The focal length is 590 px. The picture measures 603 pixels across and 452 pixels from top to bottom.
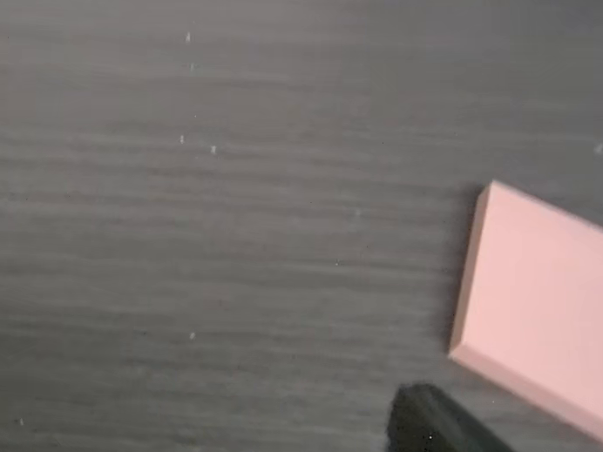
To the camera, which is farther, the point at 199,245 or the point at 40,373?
the point at 199,245

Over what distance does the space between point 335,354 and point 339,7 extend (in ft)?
0.67

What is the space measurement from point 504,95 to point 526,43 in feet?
0.17

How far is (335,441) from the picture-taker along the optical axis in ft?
0.73

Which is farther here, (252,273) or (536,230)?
(536,230)

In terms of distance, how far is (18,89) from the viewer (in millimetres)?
260

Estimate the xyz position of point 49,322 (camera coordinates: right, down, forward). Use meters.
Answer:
(-0.090, 0.035, 0.209)

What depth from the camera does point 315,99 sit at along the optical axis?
311 millimetres

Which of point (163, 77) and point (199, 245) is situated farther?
point (163, 77)

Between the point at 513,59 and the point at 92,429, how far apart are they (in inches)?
11.54

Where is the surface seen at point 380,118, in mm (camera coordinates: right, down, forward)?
(37, -52, 316)

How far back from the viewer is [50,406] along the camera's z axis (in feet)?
0.64

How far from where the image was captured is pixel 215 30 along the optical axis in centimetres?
32.2

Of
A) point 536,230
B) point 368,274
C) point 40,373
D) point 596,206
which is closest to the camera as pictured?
point 40,373

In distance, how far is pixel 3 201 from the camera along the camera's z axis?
22.7cm

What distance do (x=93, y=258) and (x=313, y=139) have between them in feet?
0.40

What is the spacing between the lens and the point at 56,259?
0.728 feet

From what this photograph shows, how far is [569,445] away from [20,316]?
0.19 m

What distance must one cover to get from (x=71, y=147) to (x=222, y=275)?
0.281ft

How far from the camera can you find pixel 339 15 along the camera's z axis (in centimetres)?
35.8

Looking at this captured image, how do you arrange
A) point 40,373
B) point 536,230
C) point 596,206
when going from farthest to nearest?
1. point 596,206
2. point 536,230
3. point 40,373

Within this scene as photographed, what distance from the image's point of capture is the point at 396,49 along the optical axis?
0.35m

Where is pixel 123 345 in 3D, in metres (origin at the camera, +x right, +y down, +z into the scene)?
(-0.063, 0.041, 0.214)
